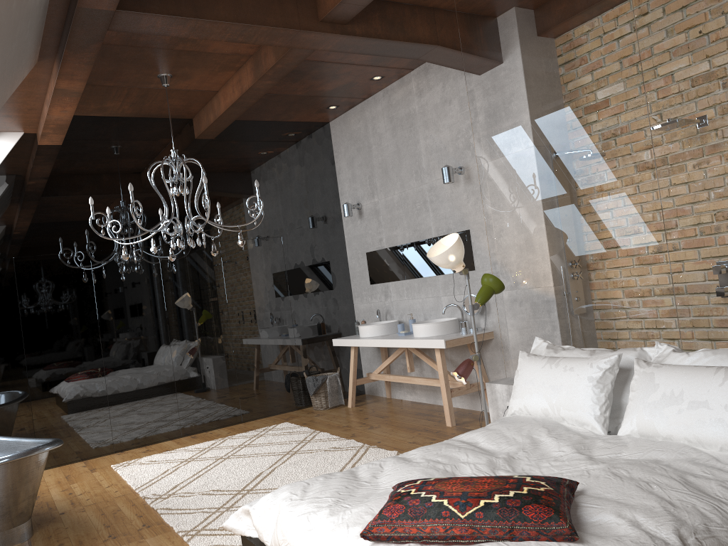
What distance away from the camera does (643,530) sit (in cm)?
206

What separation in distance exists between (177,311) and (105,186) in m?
1.45

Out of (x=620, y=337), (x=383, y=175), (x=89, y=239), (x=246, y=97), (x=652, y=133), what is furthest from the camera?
(x=383, y=175)

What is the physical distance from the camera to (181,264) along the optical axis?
6675 mm

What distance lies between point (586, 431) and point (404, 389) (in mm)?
3804

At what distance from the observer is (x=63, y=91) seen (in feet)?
15.7

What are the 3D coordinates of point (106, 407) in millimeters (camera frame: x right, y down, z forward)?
(-2518, 1320, 6178)

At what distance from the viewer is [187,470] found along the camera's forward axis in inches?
202

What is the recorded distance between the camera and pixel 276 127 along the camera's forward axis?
7.39 meters

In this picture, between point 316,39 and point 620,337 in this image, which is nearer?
point 620,337

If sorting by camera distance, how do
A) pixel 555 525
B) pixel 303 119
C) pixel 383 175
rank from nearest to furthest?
1. pixel 555 525
2. pixel 383 175
3. pixel 303 119

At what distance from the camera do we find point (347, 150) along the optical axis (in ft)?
24.5

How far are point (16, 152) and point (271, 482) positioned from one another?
4.00 meters

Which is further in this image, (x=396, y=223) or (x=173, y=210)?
(x=396, y=223)

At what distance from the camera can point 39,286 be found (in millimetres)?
5966

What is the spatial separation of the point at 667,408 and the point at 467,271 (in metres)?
1.72

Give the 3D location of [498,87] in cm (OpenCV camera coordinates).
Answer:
(94, -130, 443)

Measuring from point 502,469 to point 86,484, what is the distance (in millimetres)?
3741

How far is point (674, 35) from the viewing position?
10.9 ft

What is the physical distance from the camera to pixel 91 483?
203 inches

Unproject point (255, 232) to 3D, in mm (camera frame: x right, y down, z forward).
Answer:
(-1227, -455, 7135)

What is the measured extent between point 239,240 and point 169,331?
175 centimetres
